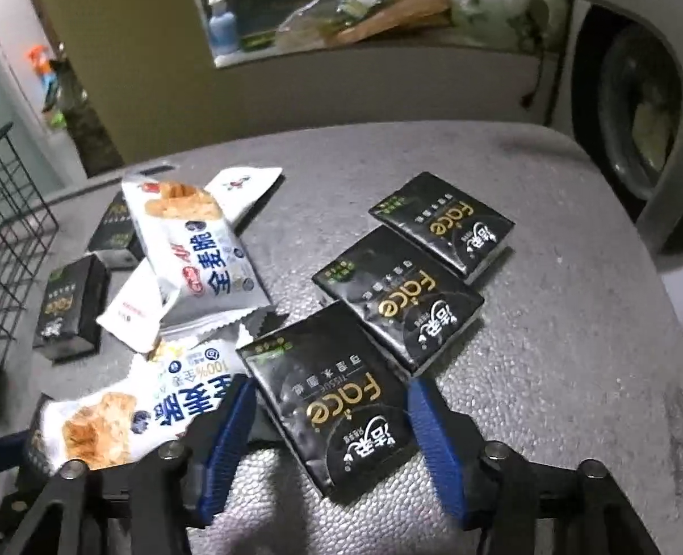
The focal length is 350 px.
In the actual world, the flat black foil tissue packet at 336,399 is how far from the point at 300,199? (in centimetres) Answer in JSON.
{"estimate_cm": 13.7}

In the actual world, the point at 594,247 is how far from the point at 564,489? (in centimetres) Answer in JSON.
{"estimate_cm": 16.2}

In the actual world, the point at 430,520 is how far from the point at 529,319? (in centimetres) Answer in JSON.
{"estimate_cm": 10.2}

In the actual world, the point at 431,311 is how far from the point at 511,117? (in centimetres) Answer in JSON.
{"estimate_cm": 76.5}

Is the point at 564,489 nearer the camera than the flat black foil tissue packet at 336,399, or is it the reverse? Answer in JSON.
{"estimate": "point at 564,489"}

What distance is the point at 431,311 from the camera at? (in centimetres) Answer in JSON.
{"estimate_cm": 13.7}

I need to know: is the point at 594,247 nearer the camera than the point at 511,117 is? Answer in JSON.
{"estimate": true}

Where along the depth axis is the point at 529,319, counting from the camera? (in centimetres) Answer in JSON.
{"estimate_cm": 15.1}

